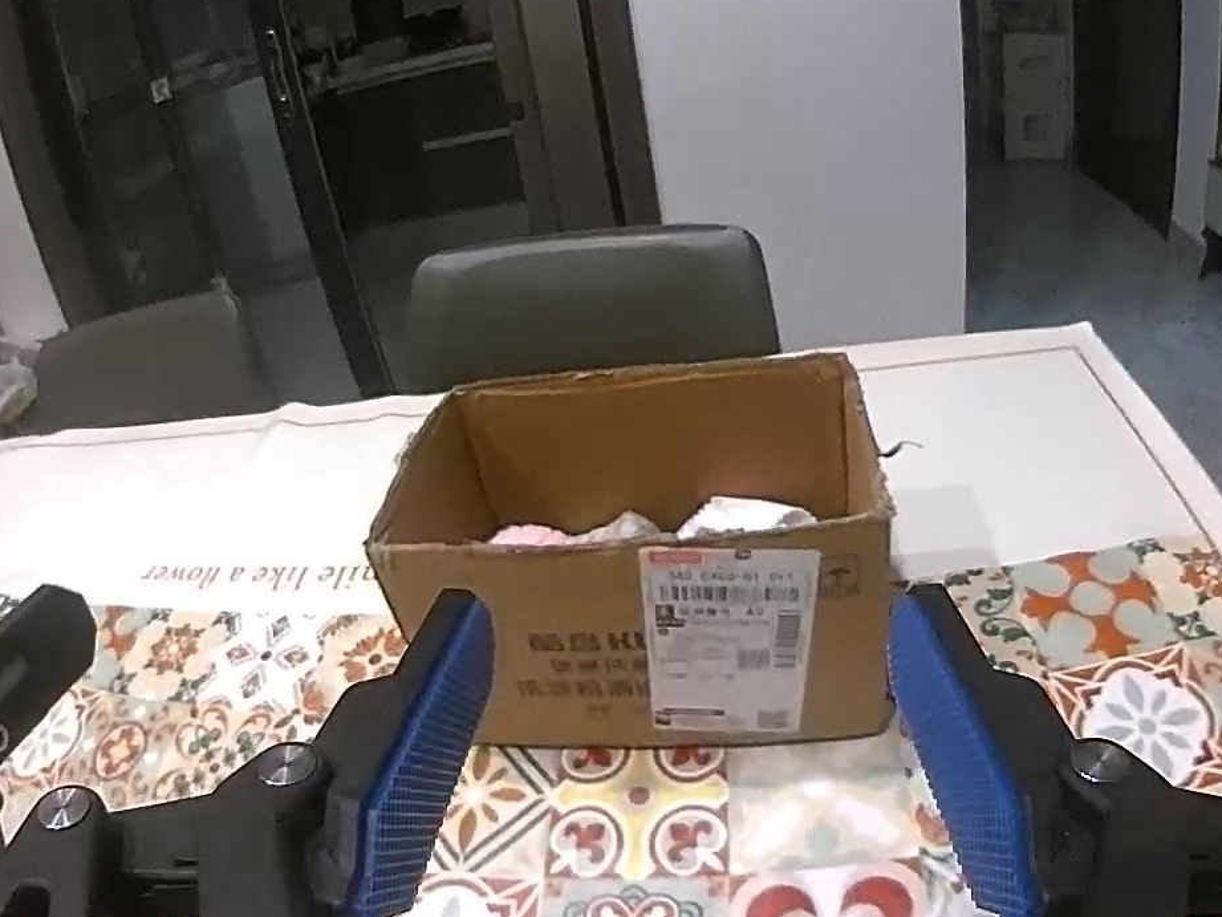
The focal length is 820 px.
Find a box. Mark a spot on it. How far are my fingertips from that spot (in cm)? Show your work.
Where the fingertips would meet: at (695, 612), depth ≈ 12.9 cm
Box: at (592, 666), depth ≈ 36.4 cm
Forward = object depth - fingertip depth = 36.4 - 12.9 = 23.5 cm
Right of the fingertips ≈ -4.6 cm
Down from the fingertips ≈ 9.4 cm
Distance = √(forward² + right² + down²) = √(23.5² + (-4.6)² + 9.4²) = 25.7 cm
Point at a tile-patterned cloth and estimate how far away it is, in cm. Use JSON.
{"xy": [673, 907], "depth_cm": 32.2}
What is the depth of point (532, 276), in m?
0.77
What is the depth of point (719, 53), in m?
1.35
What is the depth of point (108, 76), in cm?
144.4
